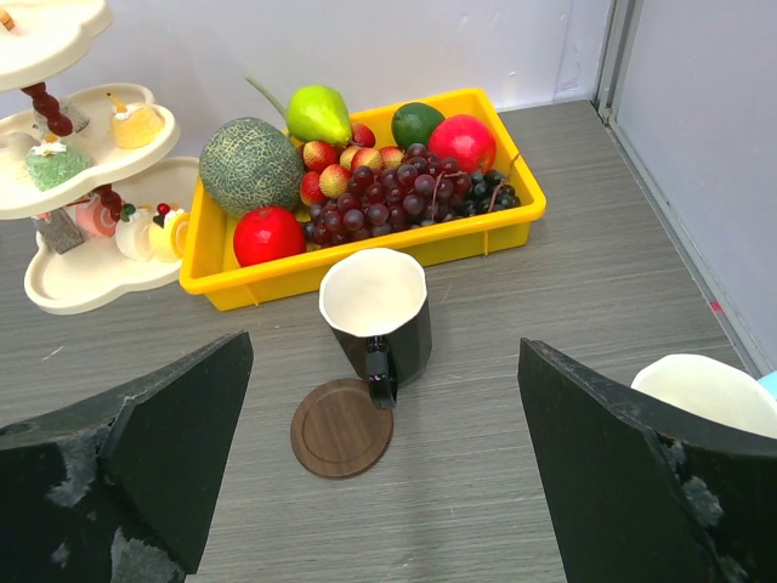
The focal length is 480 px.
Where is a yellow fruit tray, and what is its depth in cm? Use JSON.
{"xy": [222, 276], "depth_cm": 46.3}
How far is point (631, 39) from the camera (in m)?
0.608
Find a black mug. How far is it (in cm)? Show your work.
Location: (373, 303)
Edges: (350, 255), (420, 374)
Size in pixels = sqrt((420 - 350)^2 + (374 - 255)^2) = 138 px
Real size ≈ 11.7 cm
Depth = focal length * real size / size in pixels = 480 * 11.7 / 138 = 40.7 cm
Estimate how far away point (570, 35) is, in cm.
63.4
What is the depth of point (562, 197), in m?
0.552
